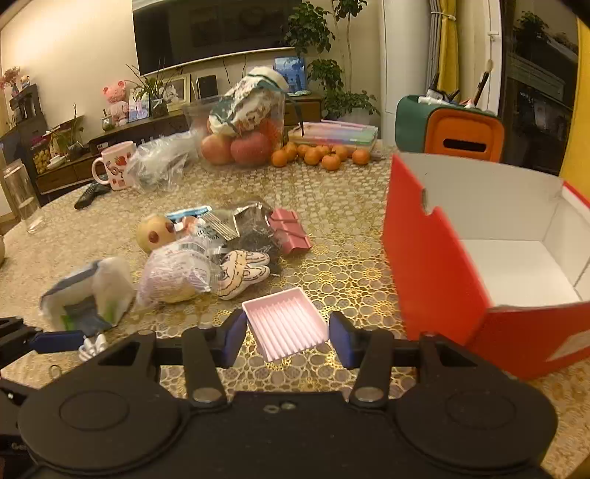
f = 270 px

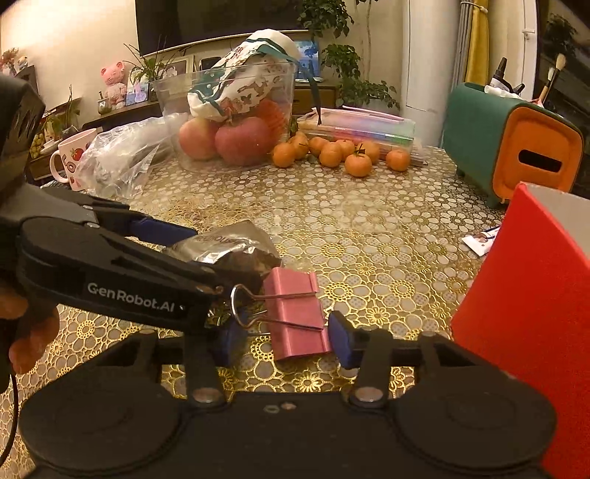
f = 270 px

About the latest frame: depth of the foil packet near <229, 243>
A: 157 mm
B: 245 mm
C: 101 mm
A

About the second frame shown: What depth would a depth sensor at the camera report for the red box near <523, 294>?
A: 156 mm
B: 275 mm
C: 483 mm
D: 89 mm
D

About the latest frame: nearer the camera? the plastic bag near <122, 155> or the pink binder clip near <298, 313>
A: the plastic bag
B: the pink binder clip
B

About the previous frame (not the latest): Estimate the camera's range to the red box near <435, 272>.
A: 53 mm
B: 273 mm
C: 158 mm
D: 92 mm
C

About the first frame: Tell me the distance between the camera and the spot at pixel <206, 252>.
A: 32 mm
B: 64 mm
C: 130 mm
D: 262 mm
D

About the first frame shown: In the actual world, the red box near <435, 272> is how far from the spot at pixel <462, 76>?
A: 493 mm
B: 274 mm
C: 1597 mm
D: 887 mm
C

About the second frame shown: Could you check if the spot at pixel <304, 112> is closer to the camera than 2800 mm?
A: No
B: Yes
B

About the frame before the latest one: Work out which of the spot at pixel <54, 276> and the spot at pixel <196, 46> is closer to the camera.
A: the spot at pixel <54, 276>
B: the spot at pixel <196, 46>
A

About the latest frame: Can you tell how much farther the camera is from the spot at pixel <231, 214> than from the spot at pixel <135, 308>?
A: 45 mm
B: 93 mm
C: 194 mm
C

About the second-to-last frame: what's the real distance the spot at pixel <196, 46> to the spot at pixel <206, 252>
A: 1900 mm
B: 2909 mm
A

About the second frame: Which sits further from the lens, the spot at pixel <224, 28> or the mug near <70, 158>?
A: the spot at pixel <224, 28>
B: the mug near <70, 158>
A

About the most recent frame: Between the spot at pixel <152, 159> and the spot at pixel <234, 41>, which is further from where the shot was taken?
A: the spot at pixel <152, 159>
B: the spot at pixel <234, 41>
B

